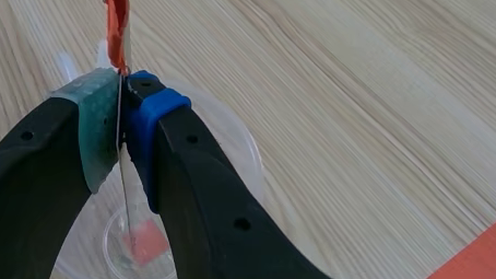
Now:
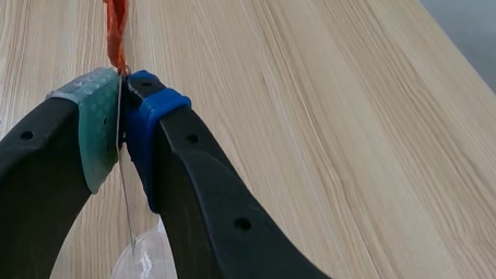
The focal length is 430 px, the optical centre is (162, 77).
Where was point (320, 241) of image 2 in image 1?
[273, 81]
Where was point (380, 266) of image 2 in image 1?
[344, 84]
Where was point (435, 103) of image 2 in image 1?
out of view
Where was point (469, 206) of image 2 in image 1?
[398, 2]
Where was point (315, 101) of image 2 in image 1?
out of view
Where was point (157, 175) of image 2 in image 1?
on the gripper
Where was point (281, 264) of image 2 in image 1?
on the gripper
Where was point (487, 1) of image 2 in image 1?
out of view
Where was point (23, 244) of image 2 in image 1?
on the gripper
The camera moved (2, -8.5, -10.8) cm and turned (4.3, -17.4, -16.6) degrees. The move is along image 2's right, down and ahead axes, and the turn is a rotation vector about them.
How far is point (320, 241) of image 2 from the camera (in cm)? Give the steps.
Same point in image 1: (273, 81)
Lens distortion: small
With the camera's turn undone = (273, 81) rotated by (-4.3, 17.4, 16.6) degrees = (417, 173)
Shift in x = 417 - 320 = 97 px
Pixels from centre = 417 - 162 = 255 px
Depth = (focal length * move right - pixels from centre * move ahead) / shift = (430 * 2 - 255 * (-10.8)) / 97 = (860 - (-2754)) / 97 = 3614 / 97 = 37.3 cm
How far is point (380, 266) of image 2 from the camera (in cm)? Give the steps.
Same point in image 1: (344, 84)
Lens distortion: small
With the camera's turn undone = (344, 84) rotated by (-4.3, 17.4, 16.6) degrees = (510, 206)
Shift in x = 510 - 380 = 130 px
Pixels from centre = 510 - 162 = 348 px
Depth = (focal length * move right - pixels from centre * move ahead) / shift = (430 * 2 - 348 * (-10.8)) / 130 = (860 - (-3758.4)) / 130 = 4618.4 / 130 = 35.5 cm
